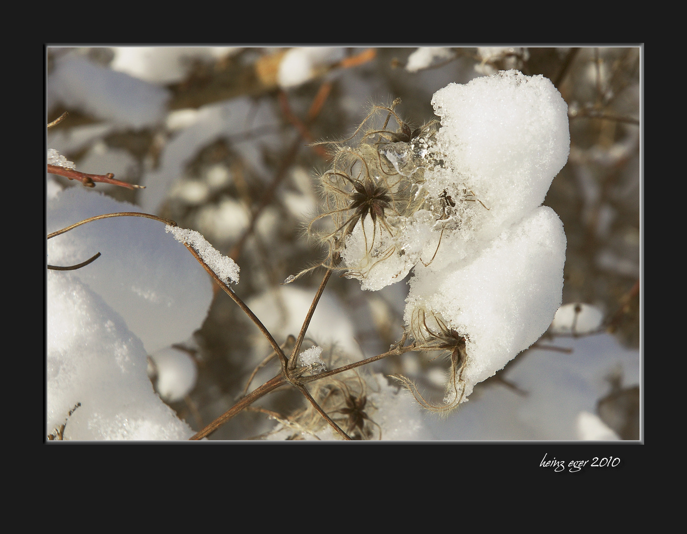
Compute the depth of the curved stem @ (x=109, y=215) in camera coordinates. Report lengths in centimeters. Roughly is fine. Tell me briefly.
18 cm from the camera.
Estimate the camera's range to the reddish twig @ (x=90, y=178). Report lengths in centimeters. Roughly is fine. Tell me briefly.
Estimated at 17 cm.
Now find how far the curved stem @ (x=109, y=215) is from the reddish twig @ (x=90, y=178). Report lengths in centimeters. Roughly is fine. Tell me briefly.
1 cm
